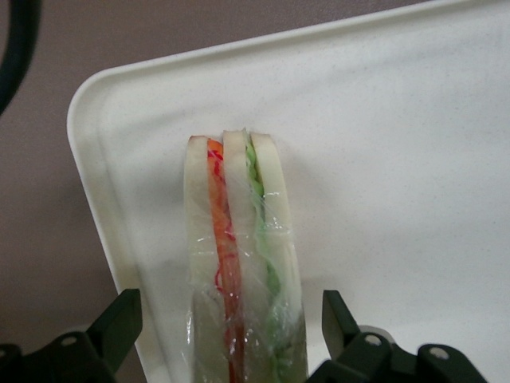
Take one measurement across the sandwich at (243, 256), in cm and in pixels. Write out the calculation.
Actual size ~ 4.6 cm
Edge pixels: (190, 259), (296, 255)
Size in pixels = sqrt((296 - 190)**2 + (259 - 255)**2) = 106 px
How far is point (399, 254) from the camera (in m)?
0.188
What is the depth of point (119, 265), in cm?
19.5
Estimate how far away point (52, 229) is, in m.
0.200
